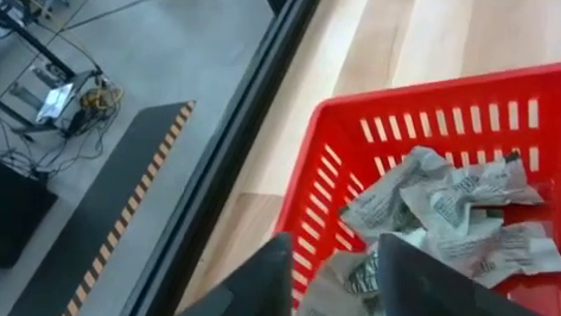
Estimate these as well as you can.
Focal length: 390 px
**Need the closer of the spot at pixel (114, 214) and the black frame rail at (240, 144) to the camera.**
The black frame rail at (240, 144)

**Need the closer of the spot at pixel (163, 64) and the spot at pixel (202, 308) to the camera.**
The spot at pixel (202, 308)

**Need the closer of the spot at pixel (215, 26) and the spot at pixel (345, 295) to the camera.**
The spot at pixel (345, 295)

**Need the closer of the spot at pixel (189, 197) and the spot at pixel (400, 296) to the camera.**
The spot at pixel (400, 296)

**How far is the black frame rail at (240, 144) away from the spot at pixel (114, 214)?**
176.3 centimeters

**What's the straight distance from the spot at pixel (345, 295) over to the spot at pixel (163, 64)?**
275.9 centimeters

